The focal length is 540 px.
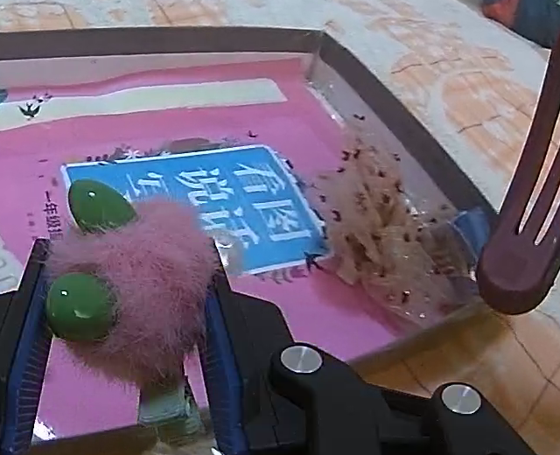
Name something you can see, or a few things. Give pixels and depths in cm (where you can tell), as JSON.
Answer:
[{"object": "shallow cardboard tray", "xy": [105, 44], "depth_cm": 29.3}, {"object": "dark maroon snap clip", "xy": [547, 184]}]

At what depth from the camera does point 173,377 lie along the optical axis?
10.3 cm

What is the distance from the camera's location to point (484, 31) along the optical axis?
604 millimetres

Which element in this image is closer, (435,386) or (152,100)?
(435,386)

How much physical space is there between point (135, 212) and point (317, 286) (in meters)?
0.163

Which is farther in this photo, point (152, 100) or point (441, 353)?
point (152, 100)

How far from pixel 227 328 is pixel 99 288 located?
0.023 meters

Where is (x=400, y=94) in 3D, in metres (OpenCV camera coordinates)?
(0.098, -0.098, 0.409)

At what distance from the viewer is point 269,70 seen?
14.35 inches

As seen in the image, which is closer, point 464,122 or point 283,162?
point 283,162

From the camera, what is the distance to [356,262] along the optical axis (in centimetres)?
25.8

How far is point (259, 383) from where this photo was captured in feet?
0.273

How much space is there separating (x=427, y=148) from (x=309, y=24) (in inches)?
7.47

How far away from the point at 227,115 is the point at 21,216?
0.148m

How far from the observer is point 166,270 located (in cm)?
9.9

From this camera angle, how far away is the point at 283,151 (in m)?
0.319

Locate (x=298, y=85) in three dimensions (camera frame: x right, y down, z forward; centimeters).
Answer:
(1.5, -10.0, 37.8)

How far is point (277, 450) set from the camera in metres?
0.074
